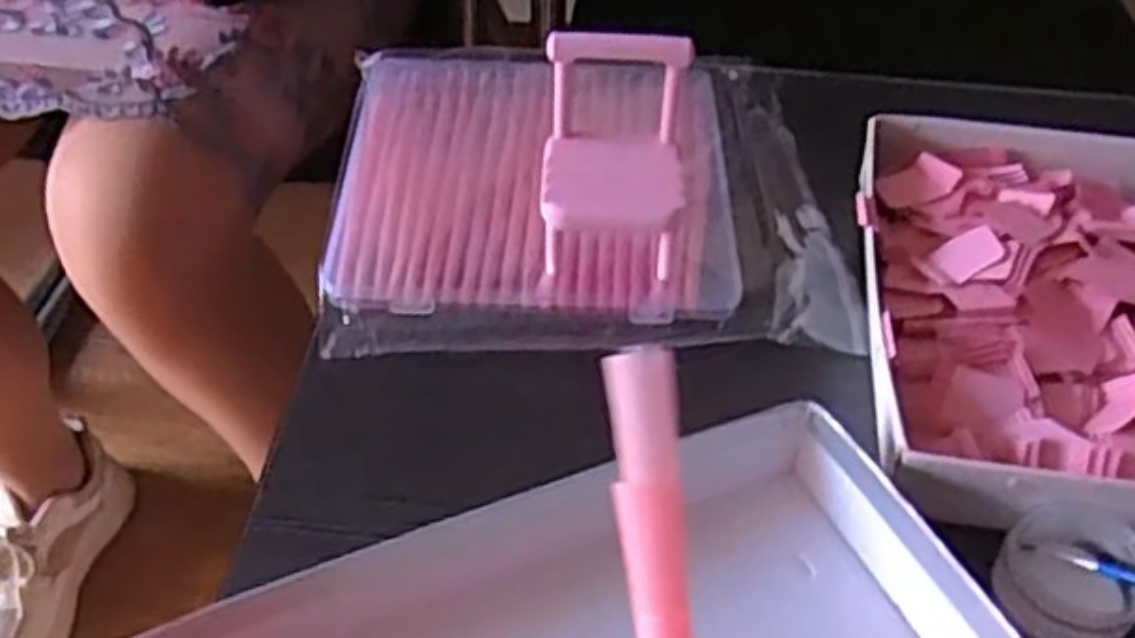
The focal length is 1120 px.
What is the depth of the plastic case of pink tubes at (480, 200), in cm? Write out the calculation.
Endpoints: (320, 265), (740, 270)
Physical size ≈ 22.3 cm
Apparent size = √((740 − 320)² + (270 − 265)²) = 420 px
Distance from the camera = focal length × physical size ÷ apparent size = 1120 × 22.3 ÷ 420 = 59.5 cm
